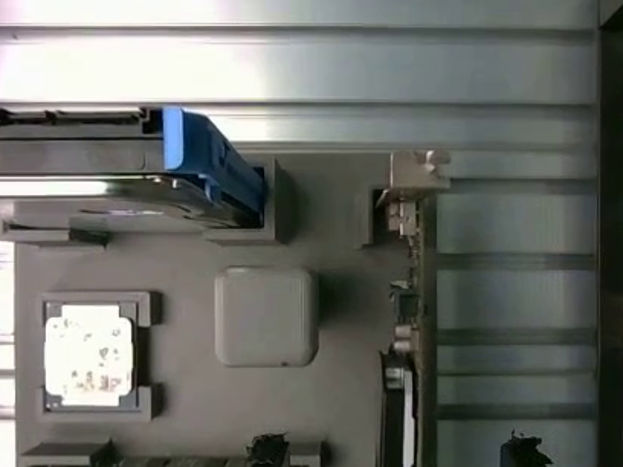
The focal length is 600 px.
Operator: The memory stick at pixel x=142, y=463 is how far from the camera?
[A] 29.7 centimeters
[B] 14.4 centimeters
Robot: [A]
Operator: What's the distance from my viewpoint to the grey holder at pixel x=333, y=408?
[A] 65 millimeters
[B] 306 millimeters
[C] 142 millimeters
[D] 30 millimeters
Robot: [B]
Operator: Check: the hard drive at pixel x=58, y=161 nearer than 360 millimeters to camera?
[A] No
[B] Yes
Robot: [B]
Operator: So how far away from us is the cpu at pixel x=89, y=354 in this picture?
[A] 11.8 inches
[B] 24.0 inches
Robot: [A]
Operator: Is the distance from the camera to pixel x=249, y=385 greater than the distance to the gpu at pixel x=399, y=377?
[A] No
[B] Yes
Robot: [B]
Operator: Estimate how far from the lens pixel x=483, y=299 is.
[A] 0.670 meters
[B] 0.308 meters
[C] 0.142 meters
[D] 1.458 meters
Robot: [B]
